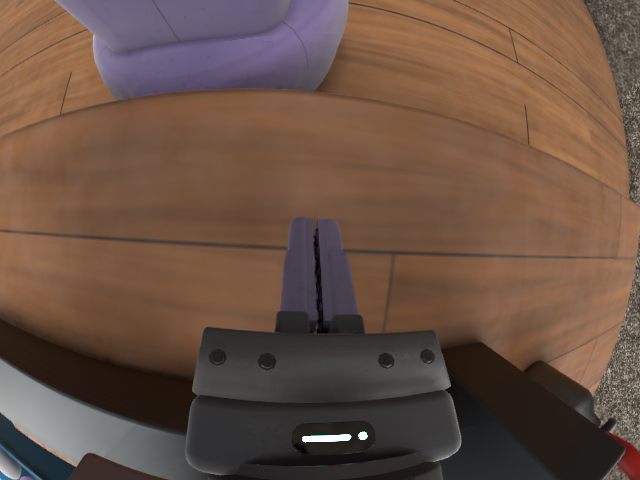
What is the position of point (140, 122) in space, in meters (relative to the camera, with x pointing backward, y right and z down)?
(-0.145, -0.129, -0.085)

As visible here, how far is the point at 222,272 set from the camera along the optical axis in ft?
0.544

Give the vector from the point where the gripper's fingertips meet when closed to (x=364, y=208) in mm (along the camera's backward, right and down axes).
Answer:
(-41, 33, -16)

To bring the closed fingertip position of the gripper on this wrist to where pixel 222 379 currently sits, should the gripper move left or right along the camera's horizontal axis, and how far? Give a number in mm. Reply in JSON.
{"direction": "left", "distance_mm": 21}

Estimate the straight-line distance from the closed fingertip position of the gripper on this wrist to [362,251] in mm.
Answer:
56

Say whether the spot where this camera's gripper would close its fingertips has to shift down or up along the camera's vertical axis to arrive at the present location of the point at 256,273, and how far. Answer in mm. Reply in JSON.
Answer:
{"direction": "down", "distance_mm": 27}

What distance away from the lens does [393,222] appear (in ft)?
0.575

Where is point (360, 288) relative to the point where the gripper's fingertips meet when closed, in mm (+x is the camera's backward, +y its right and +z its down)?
(-48, 31, 38)

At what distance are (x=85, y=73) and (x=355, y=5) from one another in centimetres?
66.1

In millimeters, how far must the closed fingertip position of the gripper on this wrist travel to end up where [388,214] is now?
68

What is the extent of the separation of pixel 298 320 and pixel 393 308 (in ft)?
0.403

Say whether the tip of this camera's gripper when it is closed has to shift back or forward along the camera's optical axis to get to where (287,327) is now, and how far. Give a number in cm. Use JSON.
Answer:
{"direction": "back", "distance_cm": 5.3}

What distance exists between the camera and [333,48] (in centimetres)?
31.3

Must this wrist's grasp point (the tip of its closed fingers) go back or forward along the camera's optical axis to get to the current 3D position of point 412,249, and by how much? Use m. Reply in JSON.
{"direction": "forward", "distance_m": 0.049}

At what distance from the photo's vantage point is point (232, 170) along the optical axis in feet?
0.521

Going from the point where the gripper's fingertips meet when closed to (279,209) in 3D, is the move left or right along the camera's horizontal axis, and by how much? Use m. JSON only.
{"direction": "left", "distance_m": 0.023}

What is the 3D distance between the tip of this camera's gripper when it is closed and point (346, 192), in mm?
51

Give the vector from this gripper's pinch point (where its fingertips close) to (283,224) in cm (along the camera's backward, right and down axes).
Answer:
(-3.7, -2.0, -0.5)

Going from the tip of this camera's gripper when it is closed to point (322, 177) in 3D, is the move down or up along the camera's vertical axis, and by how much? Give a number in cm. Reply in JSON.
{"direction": "up", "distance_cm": 3.6}

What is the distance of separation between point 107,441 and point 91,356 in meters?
0.083
